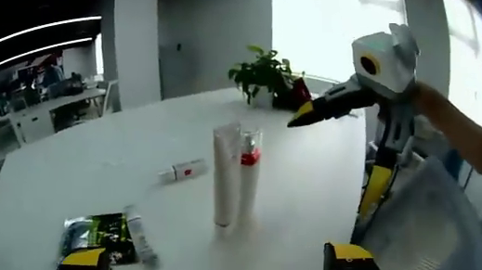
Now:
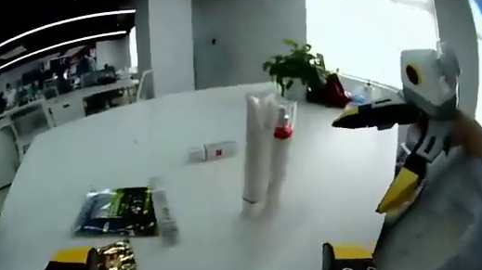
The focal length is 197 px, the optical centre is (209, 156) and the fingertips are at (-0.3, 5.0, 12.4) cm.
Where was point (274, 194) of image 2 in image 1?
[245, 216]
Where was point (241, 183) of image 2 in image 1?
[211, 208]
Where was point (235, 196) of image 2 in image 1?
[207, 218]
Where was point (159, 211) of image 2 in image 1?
[136, 239]
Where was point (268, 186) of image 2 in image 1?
[239, 209]
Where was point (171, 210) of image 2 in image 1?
[147, 238]
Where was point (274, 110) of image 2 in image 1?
[240, 139]
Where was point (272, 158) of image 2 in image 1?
[241, 182]
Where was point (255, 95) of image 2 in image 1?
[223, 130]
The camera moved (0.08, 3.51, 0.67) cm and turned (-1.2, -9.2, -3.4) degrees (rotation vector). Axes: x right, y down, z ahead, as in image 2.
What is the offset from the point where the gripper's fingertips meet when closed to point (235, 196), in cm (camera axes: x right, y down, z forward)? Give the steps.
Same point in image 1: (207, 218)
Lens distortion: small
Without the rotation = (207, 218) rotated by (1.2, 9.2, 3.4) degrees = (235, 215)
Disparity in y = 215 - 196 = 19 px
Pixels from centre = 215 - 156 = 59 px
Depth = (focal length × move down - pixels from centre × move ahead) / disparity = (197 × 3.51 - 59 × 0.67) / 19 = (691.47 - 39.53) / 19 = 651.94 / 19 = 34.3 cm
Right of the camera = (x - centre x) × depth / focal length = (235 - 209) × 34.3 / 197 = 4.5 cm
Down from the camera = (y - centre y) × depth / focal length = (196 - 156) × 34.3 / 197 = 7.0 cm
From the fingertips = (right, down, depth) - fingertips = (4.5, 7.0, 34.3) - (-0.3, 5.0, 12.4) = (4.8, 2.0, 21.9) cm
Would closing now pinch that exact spot? no
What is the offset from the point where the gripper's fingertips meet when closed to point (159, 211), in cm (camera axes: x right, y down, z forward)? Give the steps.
Same point in image 1: (136, 239)
Lens distortion: too large to triangulate
Depth by eye ≈ 27.2 cm
Right of the camera ≈ -7.3 cm
Down from the camera ≈ 7.9 cm
From the fingertips = (right, down, depth) - fingertips = (-7.3, 7.9, 27.2) - (-0.3, 5.0, 12.4) = (-7.0, 2.9, 14.8) cm
Would closing now pinch that exact spot? no
